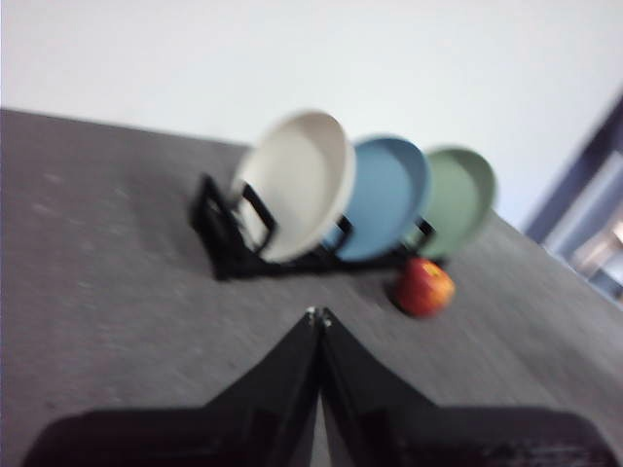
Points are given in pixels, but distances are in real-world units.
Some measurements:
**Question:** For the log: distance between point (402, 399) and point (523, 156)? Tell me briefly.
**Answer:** distance from point (402, 399) to point (523, 156) is roughly 1474 mm

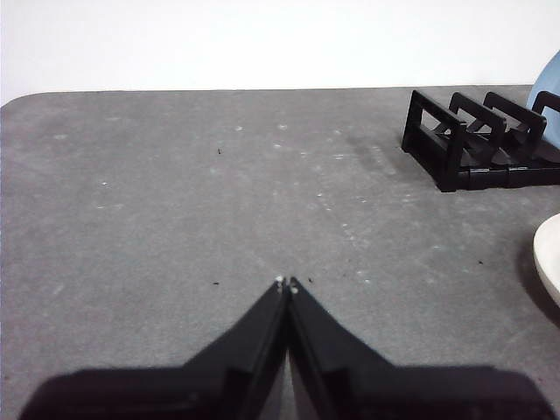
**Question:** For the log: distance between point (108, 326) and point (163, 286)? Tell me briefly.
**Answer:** distance from point (108, 326) to point (163, 286) is roughly 47 mm

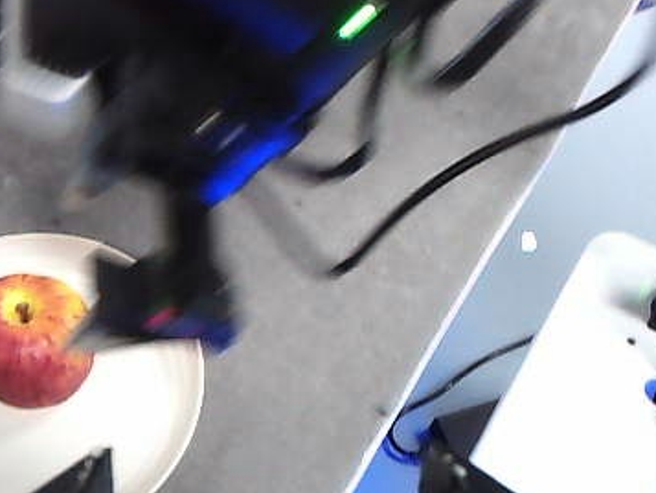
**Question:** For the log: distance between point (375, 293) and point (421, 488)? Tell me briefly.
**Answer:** distance from point (375, 293) to point (421, 488) is roughly 417 mm

